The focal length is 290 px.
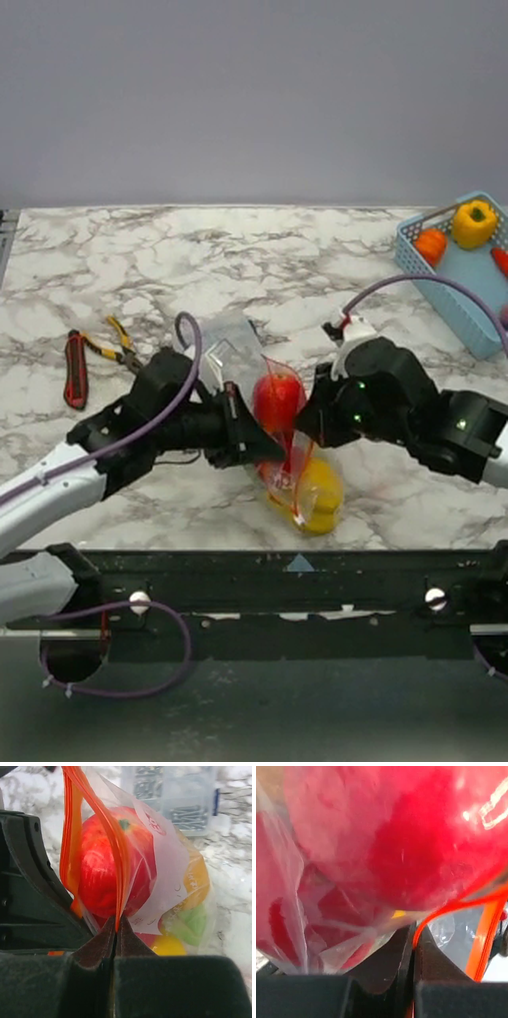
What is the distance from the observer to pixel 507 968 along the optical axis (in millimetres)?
2120

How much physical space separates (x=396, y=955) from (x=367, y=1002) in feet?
0.176

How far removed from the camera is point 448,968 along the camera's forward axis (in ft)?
0.272

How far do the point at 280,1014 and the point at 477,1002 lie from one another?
0.021 m

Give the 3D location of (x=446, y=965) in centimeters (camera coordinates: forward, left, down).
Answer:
(8.6, -2.0, 2.2)

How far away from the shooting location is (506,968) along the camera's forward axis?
2103 millimetres

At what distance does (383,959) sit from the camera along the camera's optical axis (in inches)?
3.65

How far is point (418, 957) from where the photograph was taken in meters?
0.095

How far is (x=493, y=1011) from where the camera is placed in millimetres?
29

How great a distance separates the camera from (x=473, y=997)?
0.030 metres

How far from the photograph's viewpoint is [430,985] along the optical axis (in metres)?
0.033

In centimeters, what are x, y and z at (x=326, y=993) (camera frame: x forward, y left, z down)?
(3.4, 0.6, 1.1)

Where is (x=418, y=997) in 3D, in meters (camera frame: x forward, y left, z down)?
(0.032, -0.004, 0.012)

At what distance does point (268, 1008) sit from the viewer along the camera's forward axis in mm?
33
